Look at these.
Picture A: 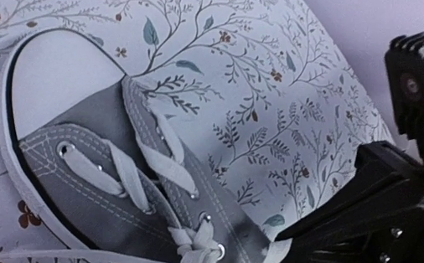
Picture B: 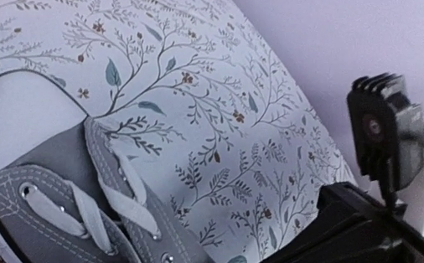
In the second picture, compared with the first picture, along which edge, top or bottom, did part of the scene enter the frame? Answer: Top
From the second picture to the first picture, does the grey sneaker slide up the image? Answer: Yes
